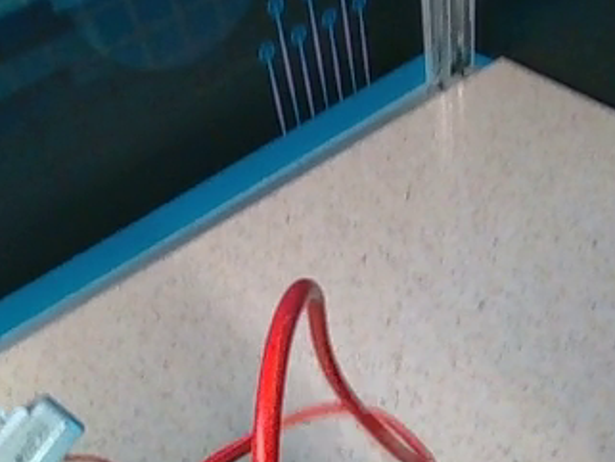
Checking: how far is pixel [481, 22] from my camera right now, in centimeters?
Roughly 79.4 cm.

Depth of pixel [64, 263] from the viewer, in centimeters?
Its depth is about 68.1 cm.

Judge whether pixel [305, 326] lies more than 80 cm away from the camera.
no

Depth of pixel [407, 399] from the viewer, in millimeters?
The depth is 514 mm.

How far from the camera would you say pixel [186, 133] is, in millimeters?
The camera is 695 mm from pixel [186, 133].

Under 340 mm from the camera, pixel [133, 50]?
no

